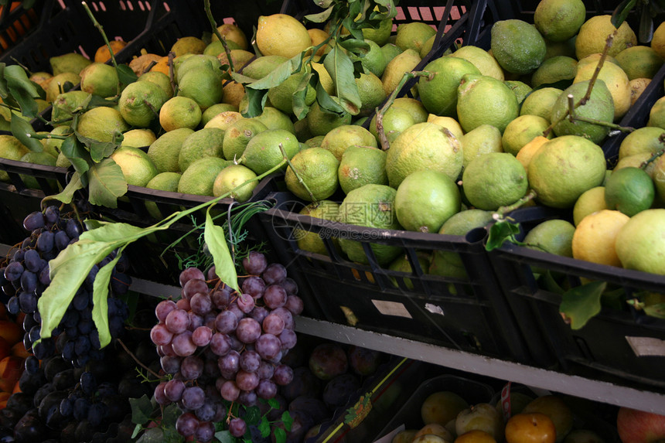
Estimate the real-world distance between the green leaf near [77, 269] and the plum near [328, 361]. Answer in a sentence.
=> They're about 419 millimetres apart.
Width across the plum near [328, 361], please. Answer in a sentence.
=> I'd say 47 millimetres.
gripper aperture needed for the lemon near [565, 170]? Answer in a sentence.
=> I'd estimate 72 millimetres.
